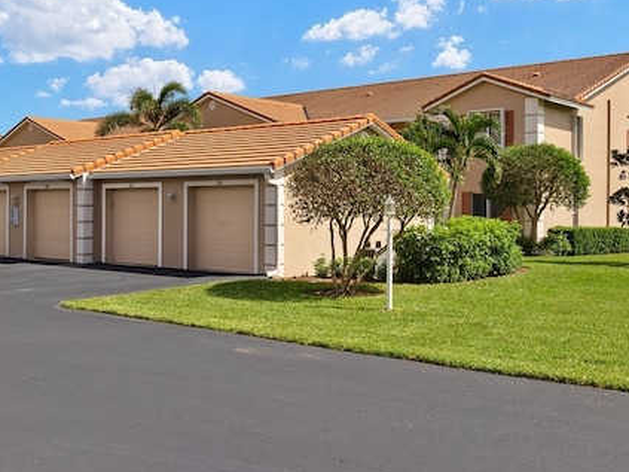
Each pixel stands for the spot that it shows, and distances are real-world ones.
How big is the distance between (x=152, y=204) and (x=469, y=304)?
36.0 feet

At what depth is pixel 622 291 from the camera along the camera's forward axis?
1512 cm

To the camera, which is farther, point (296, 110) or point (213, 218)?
point (296, 110)

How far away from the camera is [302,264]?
18.6 m

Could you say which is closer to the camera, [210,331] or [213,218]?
[210,331]

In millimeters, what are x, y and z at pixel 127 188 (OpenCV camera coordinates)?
(-5521, -1408, 21553)

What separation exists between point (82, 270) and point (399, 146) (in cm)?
1037

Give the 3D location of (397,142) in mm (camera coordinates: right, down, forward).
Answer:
(1663, -1872, 14522)

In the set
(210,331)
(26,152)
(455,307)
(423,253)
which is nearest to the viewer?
(210,331)

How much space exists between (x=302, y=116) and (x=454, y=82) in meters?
8.01

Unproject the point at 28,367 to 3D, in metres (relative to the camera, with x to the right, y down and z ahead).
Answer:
(-3.27, 1.49, 8.44)

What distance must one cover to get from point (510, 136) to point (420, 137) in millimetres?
6462

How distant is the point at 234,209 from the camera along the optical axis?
1899cm

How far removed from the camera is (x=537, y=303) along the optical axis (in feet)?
43.8

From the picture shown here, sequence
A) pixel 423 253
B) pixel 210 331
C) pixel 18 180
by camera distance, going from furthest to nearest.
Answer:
1. pixel 18 180
2. pixel 423 253
3. pixel 210 331

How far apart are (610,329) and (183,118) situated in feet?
87.0

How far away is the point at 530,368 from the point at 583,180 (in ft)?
62.7

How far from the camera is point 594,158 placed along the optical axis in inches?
1219

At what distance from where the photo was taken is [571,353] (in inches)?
352

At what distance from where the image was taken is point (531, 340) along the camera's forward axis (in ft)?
32.3

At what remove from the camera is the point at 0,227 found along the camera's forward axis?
84.9 ft

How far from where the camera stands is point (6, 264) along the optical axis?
2262cm

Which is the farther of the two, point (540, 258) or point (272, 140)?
point (540, 258)
